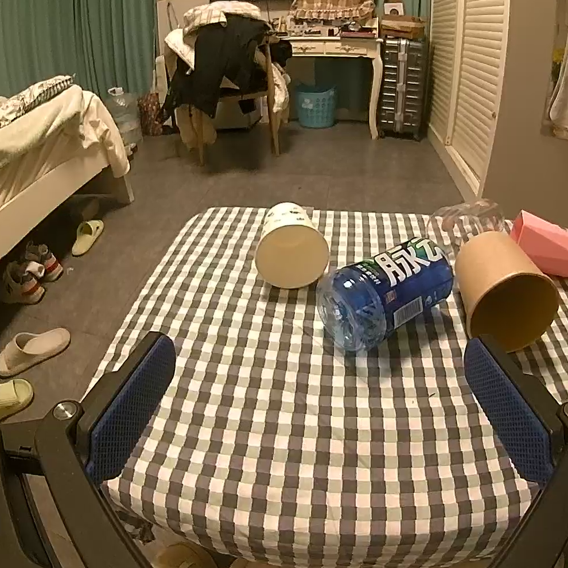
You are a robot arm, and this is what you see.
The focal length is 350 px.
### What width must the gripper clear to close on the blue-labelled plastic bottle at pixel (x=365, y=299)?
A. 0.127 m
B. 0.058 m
B.

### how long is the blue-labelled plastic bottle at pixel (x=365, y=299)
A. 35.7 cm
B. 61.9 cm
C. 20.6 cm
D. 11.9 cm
D.

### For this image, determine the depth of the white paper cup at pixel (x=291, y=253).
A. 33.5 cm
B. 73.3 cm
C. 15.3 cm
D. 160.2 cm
A.

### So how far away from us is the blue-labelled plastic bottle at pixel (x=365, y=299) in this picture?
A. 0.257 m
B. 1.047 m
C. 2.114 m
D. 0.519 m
A.

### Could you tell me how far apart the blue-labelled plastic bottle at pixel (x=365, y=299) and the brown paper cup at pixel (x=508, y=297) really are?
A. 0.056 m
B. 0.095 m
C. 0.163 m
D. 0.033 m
C.

